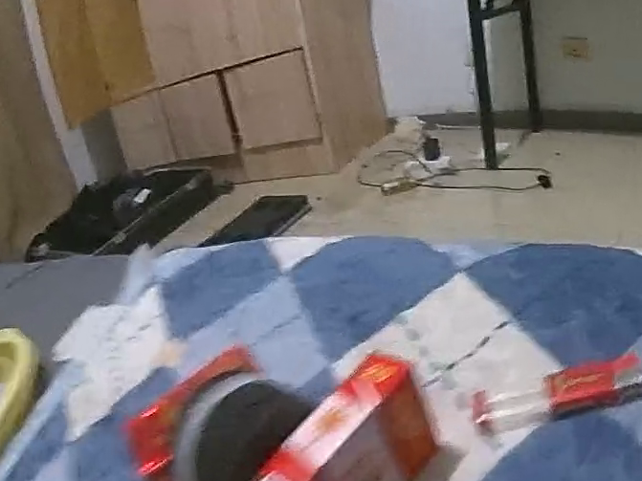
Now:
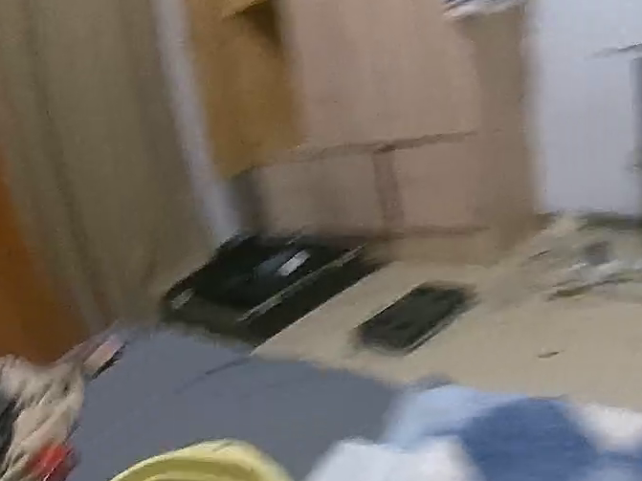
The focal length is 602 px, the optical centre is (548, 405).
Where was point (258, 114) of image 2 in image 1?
[110, 56]
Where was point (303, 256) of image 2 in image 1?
[151, 188]
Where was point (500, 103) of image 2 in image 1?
[335, 14]
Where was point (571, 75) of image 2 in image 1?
out of view
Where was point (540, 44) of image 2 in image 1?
out of view
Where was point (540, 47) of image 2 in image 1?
out of view
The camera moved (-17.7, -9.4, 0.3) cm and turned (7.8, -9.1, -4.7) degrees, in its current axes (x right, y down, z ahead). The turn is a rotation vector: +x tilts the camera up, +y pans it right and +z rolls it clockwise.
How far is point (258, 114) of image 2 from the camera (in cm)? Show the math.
In image 1: (110, 56)
Lens distortion: too large to triangulate
Estimated depth ≈ 207.2 cm
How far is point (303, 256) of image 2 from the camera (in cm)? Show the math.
In image 1: (151, 188)
Lens distortion: too large to triangulate
Estimated depth ≈ 197.2 cm
